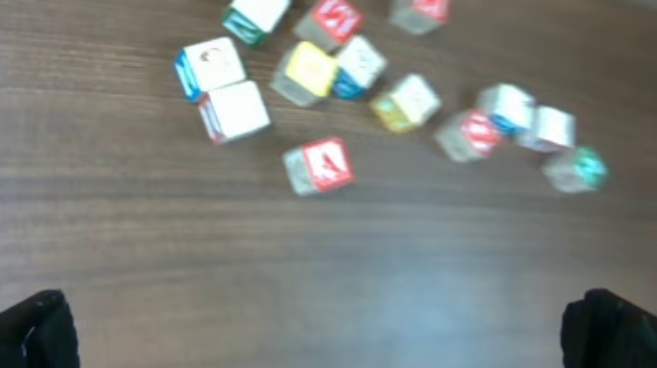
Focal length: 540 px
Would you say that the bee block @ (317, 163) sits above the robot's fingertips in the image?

Yep.

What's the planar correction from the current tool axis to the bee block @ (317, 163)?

0.7 cm left; 10.1 cm down.

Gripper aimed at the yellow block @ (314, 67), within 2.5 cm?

Nope.

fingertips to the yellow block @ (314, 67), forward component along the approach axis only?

~27.3 cm.

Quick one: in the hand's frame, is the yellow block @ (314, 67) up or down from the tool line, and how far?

5.0 cm down.

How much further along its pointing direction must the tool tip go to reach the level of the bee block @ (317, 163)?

~23.3 cm.

